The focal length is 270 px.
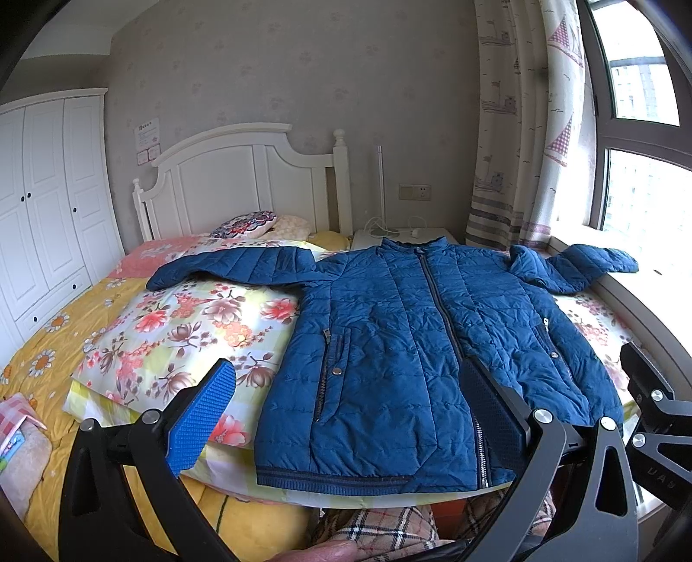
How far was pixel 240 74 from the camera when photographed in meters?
1.082

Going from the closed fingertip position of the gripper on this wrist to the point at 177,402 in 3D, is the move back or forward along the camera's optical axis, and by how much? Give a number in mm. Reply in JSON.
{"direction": "back", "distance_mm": 56}

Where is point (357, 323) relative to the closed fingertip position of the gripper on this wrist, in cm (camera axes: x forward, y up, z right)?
(31.5, -2.9, 1.8)

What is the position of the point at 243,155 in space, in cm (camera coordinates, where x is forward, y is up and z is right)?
(128.4, 72.3, -58.1)

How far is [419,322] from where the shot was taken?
42.9 cm

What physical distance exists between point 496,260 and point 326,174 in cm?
99.9

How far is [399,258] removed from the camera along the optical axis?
2.221 ft

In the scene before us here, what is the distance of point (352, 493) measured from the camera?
0.699ft

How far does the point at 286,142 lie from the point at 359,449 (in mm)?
1404

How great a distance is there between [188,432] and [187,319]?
1.475 ft

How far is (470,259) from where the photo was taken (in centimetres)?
63.7

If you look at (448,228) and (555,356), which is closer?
(555,356)

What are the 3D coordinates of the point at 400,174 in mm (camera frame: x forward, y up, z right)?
(1304, 585, 277)

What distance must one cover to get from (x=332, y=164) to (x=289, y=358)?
45.65 inches

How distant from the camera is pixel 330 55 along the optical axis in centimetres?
102.3

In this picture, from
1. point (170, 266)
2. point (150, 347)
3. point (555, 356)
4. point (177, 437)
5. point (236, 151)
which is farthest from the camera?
point (236, 151)

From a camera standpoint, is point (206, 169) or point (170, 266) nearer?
point (170, 266)

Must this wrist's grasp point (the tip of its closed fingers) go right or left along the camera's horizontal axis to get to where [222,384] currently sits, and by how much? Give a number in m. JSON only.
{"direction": "left", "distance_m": 0.051}

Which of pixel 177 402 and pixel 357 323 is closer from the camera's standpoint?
pixel 177 402

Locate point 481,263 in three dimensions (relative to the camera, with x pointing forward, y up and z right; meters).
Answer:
(0.616, 0.056, 0.338)

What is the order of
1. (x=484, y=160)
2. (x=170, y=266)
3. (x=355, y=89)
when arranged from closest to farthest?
(x=170, y=266) → (x=484, y=160) → (x=355, y=89)

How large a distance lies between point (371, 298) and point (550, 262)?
547 mm

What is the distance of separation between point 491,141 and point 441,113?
35.0 centimetres

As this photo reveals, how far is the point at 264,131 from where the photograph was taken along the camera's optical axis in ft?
3.988

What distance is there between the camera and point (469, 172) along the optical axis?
4.109 ft

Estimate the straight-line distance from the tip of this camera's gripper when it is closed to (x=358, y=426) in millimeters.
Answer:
186

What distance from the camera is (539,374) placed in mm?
295
